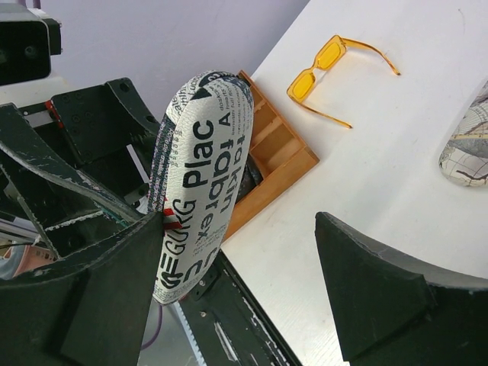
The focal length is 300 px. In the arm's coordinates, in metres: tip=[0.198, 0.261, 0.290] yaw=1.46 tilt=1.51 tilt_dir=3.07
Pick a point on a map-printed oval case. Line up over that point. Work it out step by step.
Map-printed oval case: pixel (203, 136)
Going straight down, the gripper lands at: (398, 310)
Gap right in the picture ~ 0.014 m (measured in the arm's xy plane; from this camera angle, the point appears left of the landing spot)
Gap up in the picture ~ 0.016 m
Picture right, in the arm's axes = (cos(yaw), sin(yaw)) = (cos(1.46), sin(1.46)) = (0.111, 0.994)
Picture up, in the arm's axes = (-sin(yaw), cos(yaw)) = (-0.994, 0.111)
Move = gap right * picture right + gap up * picture up = 0.014 * (0.111, 0.994) + 0.016 * (-0.994, 0.111) = (-0.014, 0.016) m
Goal = tip + move = (0.198, 0.261) + (-0.014, 0.016) = (0.184, 0.277) m
Distance to move = sqrt((-0.014)**2 + 0.016**2) = 0.021 m
Lined up to begin with (within 0.02 m)? 0.021 >= 0.02, so no
